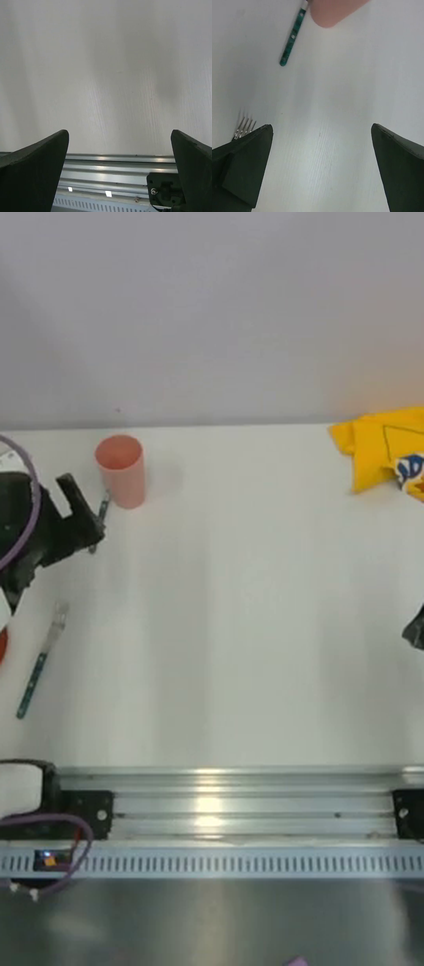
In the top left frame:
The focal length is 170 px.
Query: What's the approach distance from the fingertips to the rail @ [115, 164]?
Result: 7.0 centimetres
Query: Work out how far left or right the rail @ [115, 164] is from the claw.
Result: left: 1.4 centimetres
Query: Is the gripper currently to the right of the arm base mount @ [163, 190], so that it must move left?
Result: nope
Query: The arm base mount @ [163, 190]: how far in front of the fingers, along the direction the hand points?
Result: 1.5 centimetres
